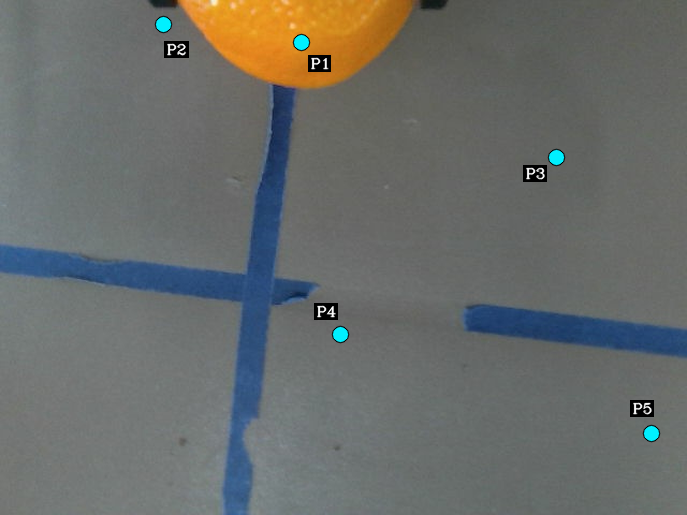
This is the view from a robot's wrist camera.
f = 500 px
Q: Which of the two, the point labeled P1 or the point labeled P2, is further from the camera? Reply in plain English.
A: I think the point labeled P2.
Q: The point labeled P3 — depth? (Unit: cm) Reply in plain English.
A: Around 16.8 cm.
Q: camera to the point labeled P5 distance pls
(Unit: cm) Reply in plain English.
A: Roughly 17.0 cm from the viewpoint.
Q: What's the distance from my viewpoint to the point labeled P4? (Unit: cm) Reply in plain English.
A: Close to 17.3 cm.
